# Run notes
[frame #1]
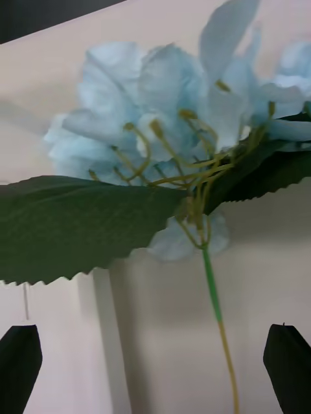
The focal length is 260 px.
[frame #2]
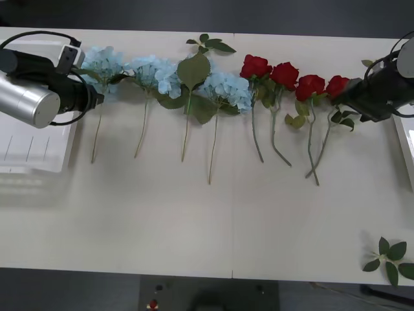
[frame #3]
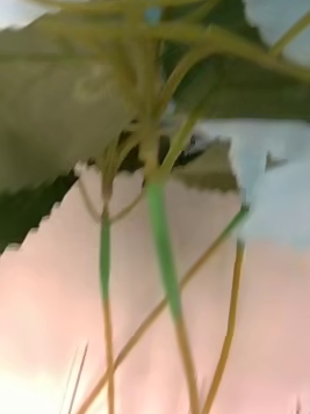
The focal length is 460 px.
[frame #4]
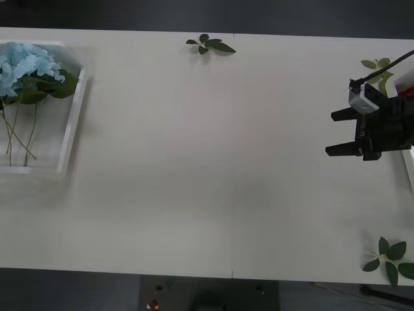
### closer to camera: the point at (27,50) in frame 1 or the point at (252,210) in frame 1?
The point at (252,210) in frame 1 is nearer.

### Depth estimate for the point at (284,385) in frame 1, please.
Estimated at 8.8cm.

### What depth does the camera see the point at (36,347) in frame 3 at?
I'd estimate 23.7cm.

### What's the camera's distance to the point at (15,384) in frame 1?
Roughly 8.3cm from the viewpoint.

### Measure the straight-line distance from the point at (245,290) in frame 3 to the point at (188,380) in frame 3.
Roughly 5.4cm.

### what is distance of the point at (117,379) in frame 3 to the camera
Approximately 23.8cm.

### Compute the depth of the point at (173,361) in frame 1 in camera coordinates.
That's 18.6cm.

